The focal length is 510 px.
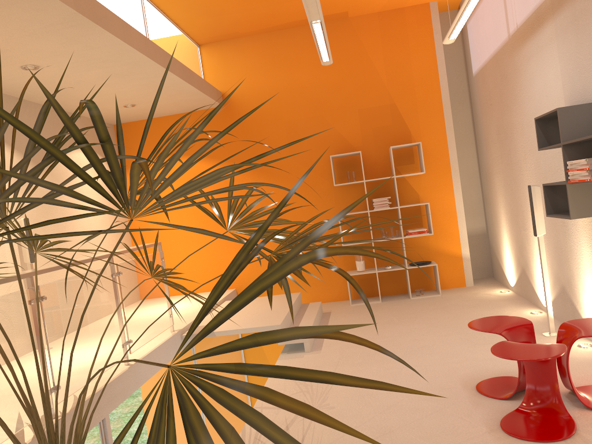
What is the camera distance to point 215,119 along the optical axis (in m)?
7.29

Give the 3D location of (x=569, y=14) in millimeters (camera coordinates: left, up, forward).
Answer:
(-2010, 1529, 3772)

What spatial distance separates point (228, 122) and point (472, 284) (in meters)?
4.05

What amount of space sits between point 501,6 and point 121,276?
4.56 metres

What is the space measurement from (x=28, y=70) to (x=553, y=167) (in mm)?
4704

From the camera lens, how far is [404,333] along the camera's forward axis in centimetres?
512

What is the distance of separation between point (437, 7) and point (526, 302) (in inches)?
156

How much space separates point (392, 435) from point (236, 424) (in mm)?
4104

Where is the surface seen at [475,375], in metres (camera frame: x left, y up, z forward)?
(-1.32, -1.13, 3.78)

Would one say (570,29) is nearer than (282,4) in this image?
Yes

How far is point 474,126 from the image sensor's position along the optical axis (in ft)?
24.0

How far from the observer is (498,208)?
6.47m

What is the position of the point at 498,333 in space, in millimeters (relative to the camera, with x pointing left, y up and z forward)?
(-1291, -713, 3267)

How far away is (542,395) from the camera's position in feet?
9.96

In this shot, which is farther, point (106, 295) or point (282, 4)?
point (282, 4)

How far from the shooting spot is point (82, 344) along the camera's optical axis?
346 centimetres

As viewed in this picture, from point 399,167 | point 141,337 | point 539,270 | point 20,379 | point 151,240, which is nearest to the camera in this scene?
point 20,379

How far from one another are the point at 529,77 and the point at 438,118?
216 centimetres

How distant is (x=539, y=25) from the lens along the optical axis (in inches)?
172

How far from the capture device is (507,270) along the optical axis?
254 inches

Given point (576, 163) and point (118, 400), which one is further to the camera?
point (118, 400)

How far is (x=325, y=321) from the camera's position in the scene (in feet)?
20.1

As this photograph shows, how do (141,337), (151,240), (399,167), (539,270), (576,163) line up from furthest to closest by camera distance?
(151,240) → (399,167) → (539,270) → (141,337) → (576,163)
